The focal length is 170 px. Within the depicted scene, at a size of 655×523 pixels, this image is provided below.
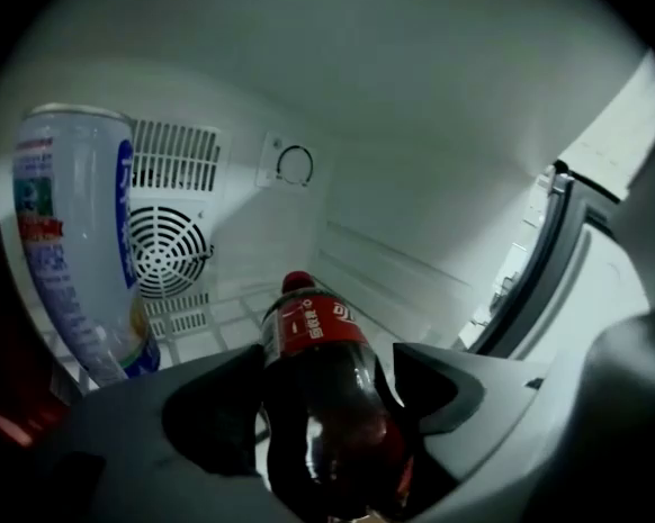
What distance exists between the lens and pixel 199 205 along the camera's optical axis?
125 mm

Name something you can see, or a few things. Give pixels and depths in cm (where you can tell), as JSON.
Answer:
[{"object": "fan grille", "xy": [166, 251]}, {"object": "tall white drink can", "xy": [77, 244]}, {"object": "dark cola bottle", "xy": [329, 397], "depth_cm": 8.0}]

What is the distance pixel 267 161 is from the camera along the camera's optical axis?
152mm

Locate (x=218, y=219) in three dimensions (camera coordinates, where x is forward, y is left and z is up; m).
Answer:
(0.144, 0.104, 0.040)

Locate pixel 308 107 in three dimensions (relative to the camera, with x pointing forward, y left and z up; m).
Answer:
(0.131, 0.018, 0.151)

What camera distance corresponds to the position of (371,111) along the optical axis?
122mm

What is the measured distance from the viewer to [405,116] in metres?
0.11

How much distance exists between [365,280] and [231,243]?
0.503 feet

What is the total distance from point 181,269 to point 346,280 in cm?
17.9

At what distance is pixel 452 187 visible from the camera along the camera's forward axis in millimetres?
123

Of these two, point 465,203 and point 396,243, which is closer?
point 465,203

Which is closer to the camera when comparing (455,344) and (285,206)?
(455,344)

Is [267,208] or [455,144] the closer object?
[455,144]

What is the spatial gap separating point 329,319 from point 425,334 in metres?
0.11

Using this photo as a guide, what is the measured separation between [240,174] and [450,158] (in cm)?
19.5

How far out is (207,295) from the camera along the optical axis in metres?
0.16

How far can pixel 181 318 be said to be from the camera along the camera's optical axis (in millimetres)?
152

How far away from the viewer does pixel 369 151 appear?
6.63 inches
